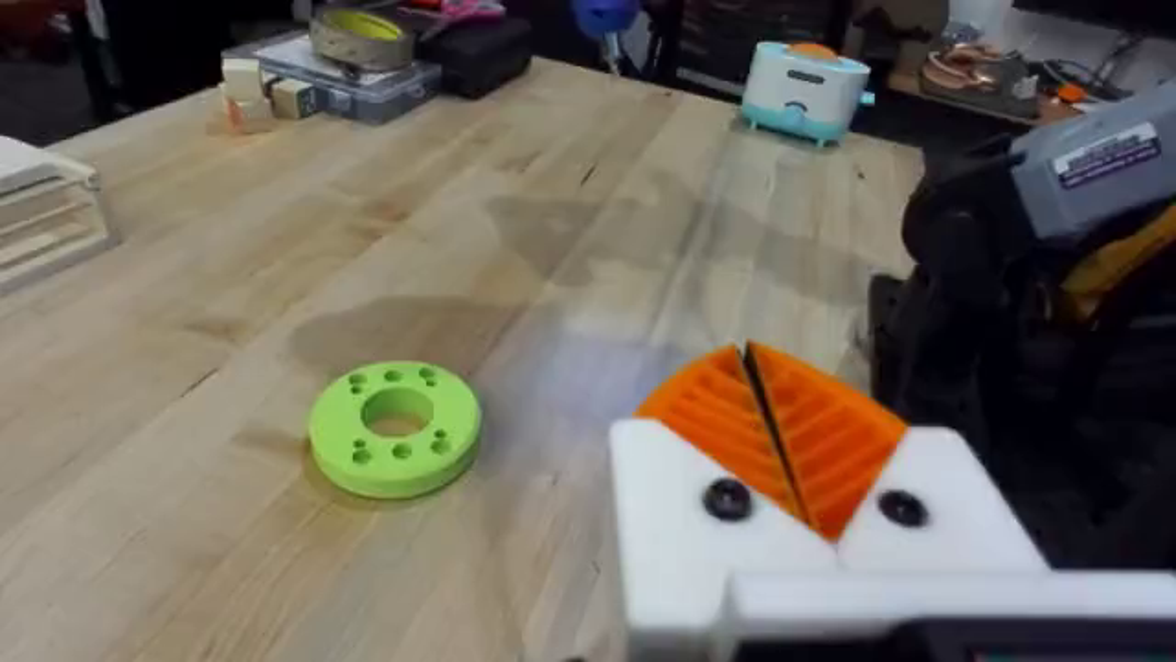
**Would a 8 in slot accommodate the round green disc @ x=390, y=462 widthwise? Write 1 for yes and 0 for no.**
1

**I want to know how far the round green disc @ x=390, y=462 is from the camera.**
About 13.0 in.

